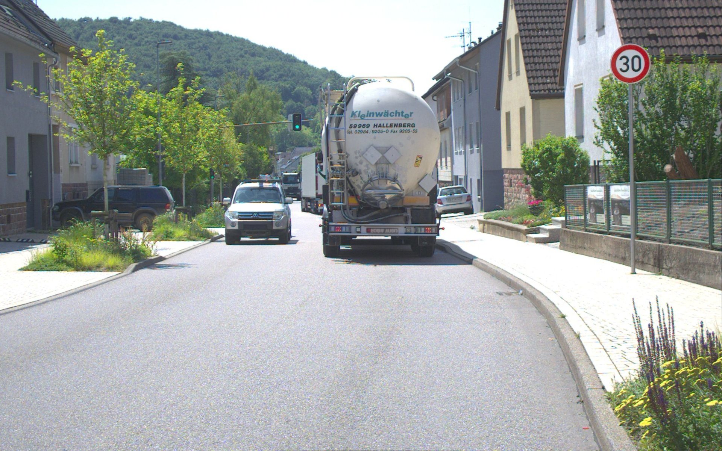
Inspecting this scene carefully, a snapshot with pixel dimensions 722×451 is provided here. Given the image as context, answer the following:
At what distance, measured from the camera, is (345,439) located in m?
7.90

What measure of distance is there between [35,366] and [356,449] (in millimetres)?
4355

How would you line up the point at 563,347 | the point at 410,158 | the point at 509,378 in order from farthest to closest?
the point at 410,158 > the point at 563,347 > the point at 509,378

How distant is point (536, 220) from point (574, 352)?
22518 millimetres

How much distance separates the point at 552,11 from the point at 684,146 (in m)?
21.5

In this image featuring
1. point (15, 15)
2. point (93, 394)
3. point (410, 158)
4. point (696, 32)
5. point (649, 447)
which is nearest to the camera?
point (649, 447)

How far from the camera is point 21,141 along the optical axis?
4394 centimetres

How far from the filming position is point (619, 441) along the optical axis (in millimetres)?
7411

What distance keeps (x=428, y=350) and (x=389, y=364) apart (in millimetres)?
1065

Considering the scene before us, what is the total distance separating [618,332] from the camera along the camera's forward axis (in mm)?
12465

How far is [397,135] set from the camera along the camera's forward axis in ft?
86.3

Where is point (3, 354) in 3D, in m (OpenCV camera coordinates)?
(-3.26, 1.21, 11.83)

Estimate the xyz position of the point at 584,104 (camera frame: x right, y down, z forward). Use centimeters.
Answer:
(664, -341, 3787)

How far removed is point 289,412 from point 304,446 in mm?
1227

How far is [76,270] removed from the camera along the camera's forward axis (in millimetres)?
23232

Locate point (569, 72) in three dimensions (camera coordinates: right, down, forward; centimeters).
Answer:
(737, -514, 4490)

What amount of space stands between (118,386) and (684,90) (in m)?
18.6

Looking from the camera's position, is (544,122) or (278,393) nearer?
(278,393)

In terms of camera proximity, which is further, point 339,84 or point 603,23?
point 603,23

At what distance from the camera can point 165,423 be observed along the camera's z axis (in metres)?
8.33

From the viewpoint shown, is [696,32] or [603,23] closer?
[696,32]

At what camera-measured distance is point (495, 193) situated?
60054mm

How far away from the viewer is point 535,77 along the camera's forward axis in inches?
1832
